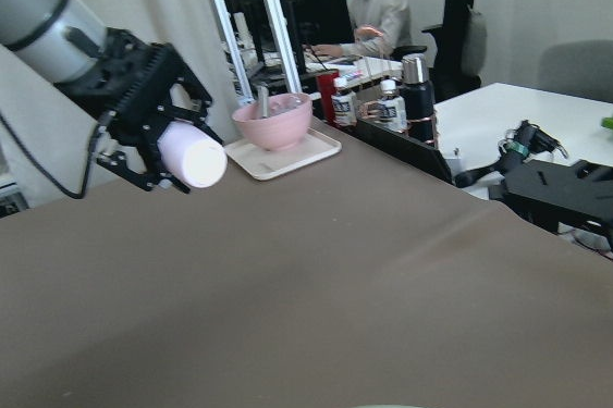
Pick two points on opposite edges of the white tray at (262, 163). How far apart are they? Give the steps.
True span ~ 24.2 cm
Opposite edges: (236, 162), (341, 146)
Apparent span = sqrt((341 - 236)**2 + (162 - 146)**2) = 106 px
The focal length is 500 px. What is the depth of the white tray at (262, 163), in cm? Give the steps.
Depth = focal length * true span / apparent span = 500 * 24.2 / 106 = 114.2 cm
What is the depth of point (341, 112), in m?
1.183
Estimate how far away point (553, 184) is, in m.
0.744
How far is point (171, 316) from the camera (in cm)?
70.4
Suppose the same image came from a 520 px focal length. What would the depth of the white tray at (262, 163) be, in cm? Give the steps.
Depth = focal length * true span / apparent span = 520 * 24.2 / 106 = 118.7 cm
